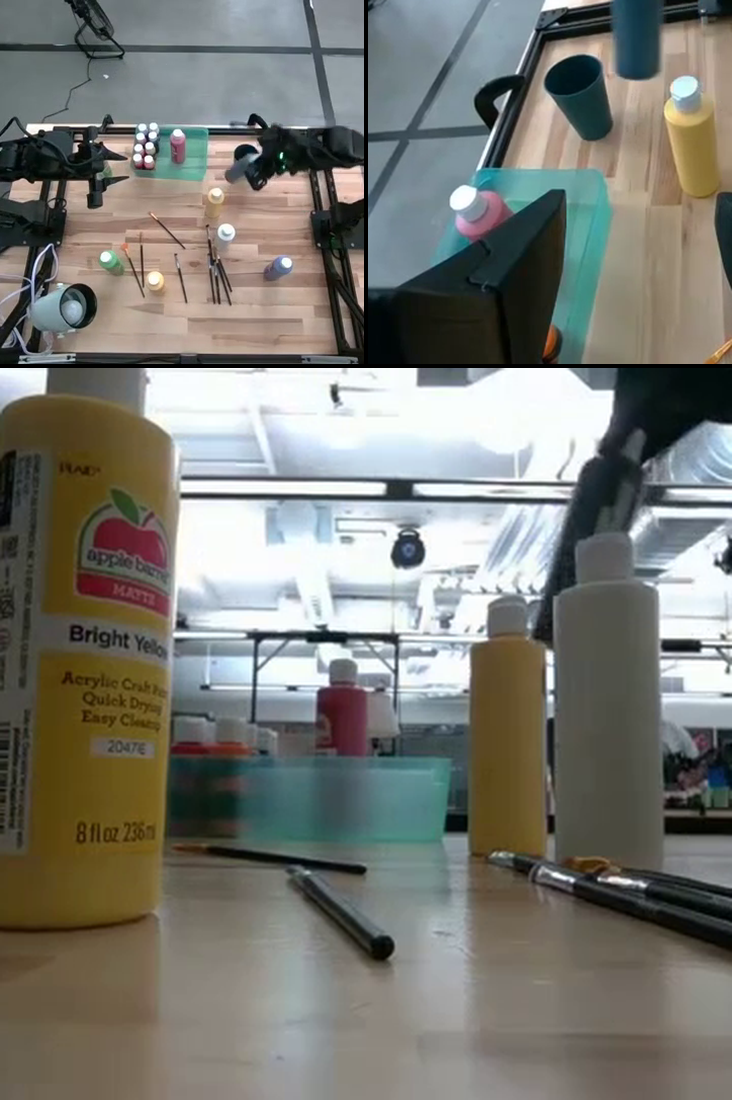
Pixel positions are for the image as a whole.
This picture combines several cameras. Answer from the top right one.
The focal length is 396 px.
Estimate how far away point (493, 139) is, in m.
0.625
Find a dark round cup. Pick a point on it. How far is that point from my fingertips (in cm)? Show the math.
Where the fingertips would meet: pixel (644, 217), depth ~ 11.0 cm
Dark round cup: pixel (582, 98), depth ~ 50.7 cm
Ahead = object depth - fingertip depth = 50.7 - 11.0 = 39.7 cm
Right of the fingertips ~ -4.2 cm
Down from the fingertips ~ -8.3 cm
Straight-line distance = sqrt(ahead**2 + right**2 + down**2) = sqrt(39.7**2 + (-4.2)**2 + (-8.3)**2) = 40.8 cm
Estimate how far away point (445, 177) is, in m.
1.851
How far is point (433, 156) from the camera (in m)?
1.970
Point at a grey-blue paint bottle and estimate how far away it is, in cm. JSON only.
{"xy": [638, 1], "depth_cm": 36.2}
